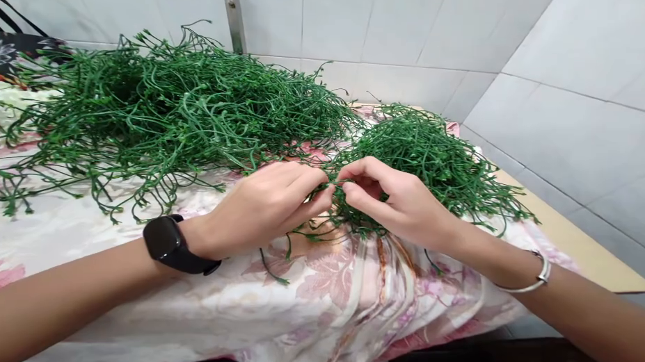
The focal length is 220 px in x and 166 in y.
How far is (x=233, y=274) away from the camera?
0.632ft

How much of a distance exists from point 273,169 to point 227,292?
137mm

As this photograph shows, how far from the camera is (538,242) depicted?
0.810ft

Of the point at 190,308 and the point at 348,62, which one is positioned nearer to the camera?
the point at 190,308

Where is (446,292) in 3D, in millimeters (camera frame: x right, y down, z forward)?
(105, 125, 193)

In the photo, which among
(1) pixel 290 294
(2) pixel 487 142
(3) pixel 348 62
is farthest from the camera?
(2) pixel 487 142

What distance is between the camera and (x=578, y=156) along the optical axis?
0.437 meters

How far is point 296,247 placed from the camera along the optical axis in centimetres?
21.5

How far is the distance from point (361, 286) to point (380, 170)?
131mm

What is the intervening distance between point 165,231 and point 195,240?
0.022 meters

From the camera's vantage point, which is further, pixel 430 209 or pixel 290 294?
pixel 290 294

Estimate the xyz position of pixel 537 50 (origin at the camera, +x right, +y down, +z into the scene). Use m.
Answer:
(0.503, -0.405, 0.492)

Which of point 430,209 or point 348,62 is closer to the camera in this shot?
point 430,209

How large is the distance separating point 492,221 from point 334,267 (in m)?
0.209

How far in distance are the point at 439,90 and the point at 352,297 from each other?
70.9 cm

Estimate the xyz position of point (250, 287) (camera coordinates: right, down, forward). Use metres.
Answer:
(-0.059, 0.115, 0.187)

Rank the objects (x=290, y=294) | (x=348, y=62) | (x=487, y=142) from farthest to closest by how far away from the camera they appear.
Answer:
(x=487, y=142) > (x=348, y=62) > (x=290, y=294)

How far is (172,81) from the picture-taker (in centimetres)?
28.2

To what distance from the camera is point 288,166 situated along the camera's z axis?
18.0 cm

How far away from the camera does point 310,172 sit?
0.163 meters

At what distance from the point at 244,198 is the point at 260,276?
9.9 centimetres

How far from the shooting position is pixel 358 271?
200 millimetres

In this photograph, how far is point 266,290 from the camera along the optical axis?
186 mm
